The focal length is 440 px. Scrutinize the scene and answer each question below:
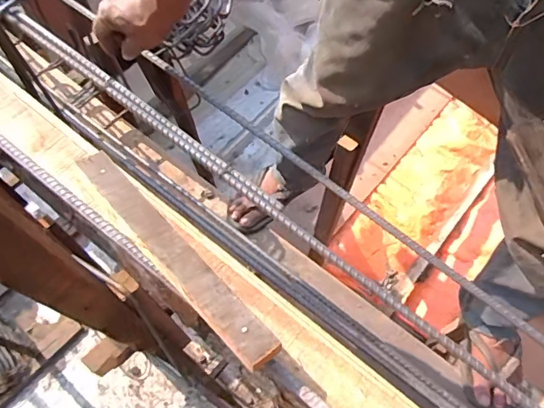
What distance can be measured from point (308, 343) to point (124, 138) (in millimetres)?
765

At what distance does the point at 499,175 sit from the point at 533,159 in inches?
3.39

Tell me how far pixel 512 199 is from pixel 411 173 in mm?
1701

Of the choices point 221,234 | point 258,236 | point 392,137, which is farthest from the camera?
point 392,137

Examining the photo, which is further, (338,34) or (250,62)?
(250,62)

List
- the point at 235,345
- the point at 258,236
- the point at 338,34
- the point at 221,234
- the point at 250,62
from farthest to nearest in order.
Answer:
the point at 250,62 → the point at 258,236 → the point at 221,234 → the point at 338,34 → the point at 235,345

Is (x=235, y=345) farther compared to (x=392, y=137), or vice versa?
(x=392, y=137)

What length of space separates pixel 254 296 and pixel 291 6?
2.55 meters

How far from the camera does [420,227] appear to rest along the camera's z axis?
6.965 ft

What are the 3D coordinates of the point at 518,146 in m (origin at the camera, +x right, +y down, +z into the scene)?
(0.297, -0.070, 0.527)

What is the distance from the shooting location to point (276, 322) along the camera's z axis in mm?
496

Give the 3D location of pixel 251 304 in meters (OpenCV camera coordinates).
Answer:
(-0.024, 0.116, 0.506)

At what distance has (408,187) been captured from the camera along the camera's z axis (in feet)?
7.24

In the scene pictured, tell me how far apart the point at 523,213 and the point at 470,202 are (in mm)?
1762

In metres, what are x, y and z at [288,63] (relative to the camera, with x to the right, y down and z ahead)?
(0.098, -0.816, 2.575)

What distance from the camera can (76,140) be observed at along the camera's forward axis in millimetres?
610

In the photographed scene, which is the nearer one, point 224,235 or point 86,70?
point 86,70

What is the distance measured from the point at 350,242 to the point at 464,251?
565 millimetres

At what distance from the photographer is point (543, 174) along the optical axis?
524mm

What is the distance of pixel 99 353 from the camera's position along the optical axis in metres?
0.86

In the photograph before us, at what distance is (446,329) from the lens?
5.192 feet

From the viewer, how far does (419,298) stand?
202.2 cm

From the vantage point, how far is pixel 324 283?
0.91 m
